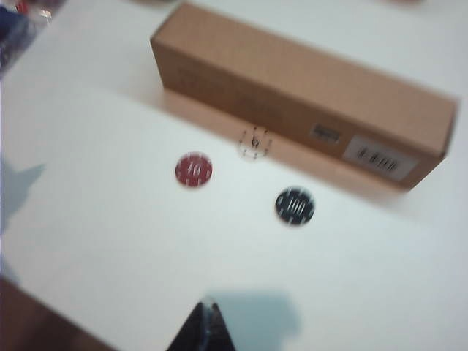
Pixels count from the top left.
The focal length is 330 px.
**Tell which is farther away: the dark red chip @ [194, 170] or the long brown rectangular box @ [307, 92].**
the dark red chip

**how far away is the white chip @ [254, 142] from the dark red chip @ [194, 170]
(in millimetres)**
about 71 millimetres

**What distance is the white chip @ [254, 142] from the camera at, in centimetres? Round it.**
about 36 centimetres

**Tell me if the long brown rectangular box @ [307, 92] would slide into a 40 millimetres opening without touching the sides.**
nope

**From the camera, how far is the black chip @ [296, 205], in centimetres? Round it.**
about 33 centimetres

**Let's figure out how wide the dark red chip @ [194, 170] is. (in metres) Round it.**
about 0.04 metres

